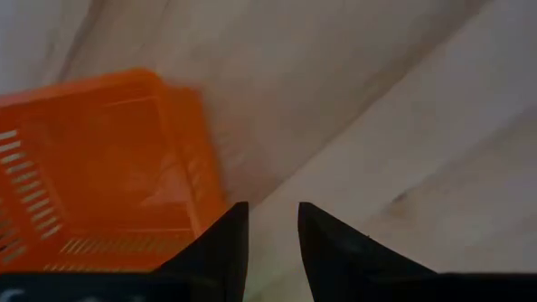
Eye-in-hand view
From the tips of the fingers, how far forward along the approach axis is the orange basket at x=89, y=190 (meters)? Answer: 0.091 meters
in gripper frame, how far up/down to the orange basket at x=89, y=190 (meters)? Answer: down: 0.031 meters
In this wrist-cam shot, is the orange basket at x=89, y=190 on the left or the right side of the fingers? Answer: left
